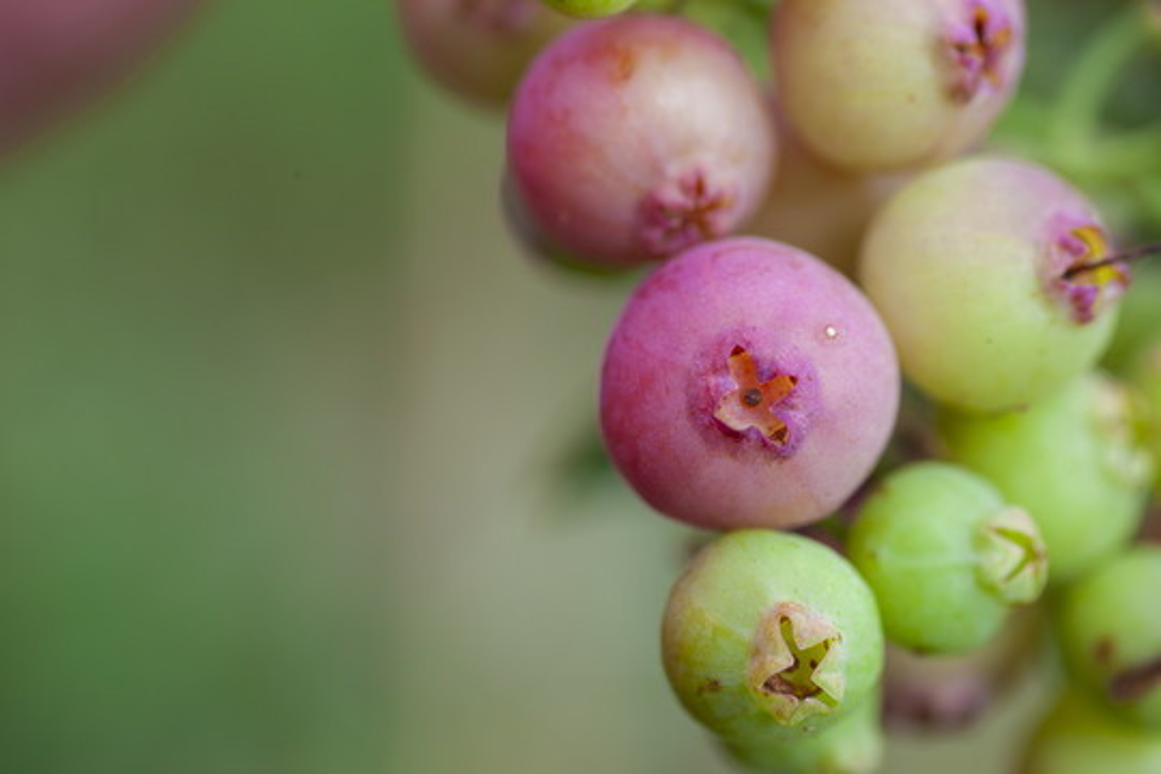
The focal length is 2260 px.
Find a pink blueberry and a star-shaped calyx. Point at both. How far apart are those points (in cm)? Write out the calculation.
Pink blueberry: at (639, 138), depth ≈ 9.6 cm
Star-shaped calyx: at (796, 663), depth ≈ 9.0 cm
Difference in the image plane ≈ 2.2 cm
Depth difference = 9.6 - 9.0 = 0.6 cm
Distance = √(difference in the image plane² + depth difference²) = √(2.2² + 0.6²) = 2.3 cm
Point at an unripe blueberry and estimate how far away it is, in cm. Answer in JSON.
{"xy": [747, 388], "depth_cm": 8.9}
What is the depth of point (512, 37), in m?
0.108
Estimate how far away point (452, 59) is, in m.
0.109
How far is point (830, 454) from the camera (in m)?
0.091
